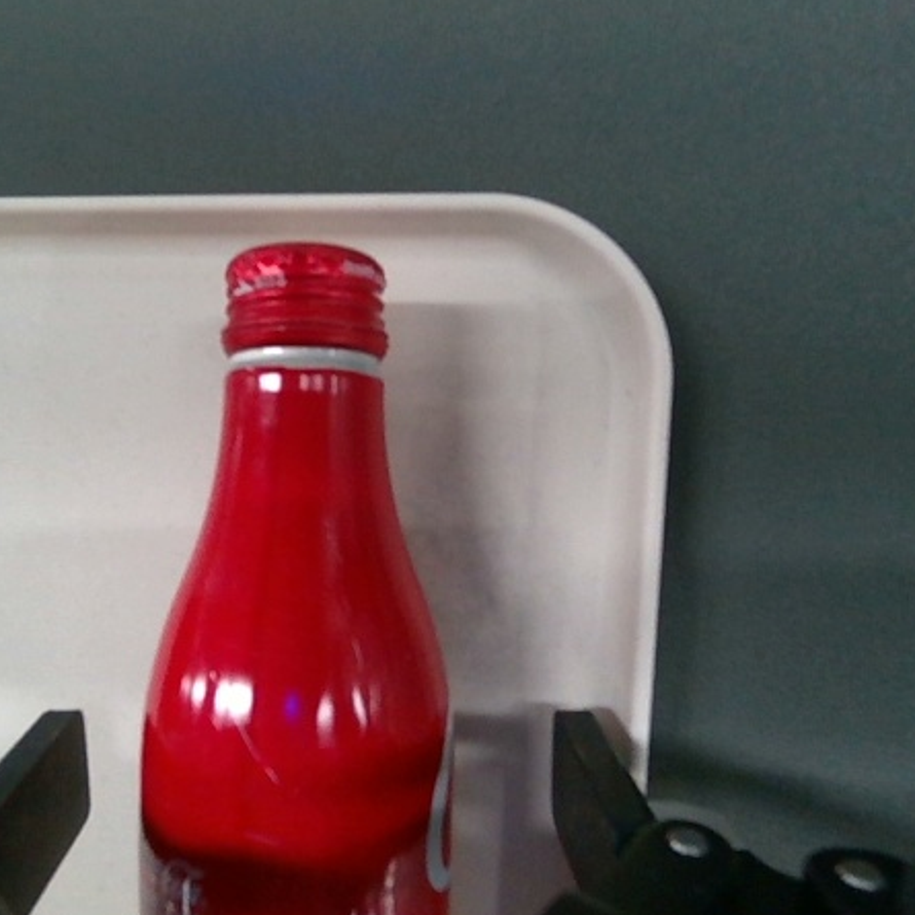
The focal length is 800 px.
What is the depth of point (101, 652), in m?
0.176
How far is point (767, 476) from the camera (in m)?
0.155
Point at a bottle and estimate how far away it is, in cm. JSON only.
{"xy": [299, 735], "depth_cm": 12.0}
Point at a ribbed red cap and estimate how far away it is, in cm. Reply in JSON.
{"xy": [295, 293], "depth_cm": 13.4}
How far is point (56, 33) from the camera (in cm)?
19.2
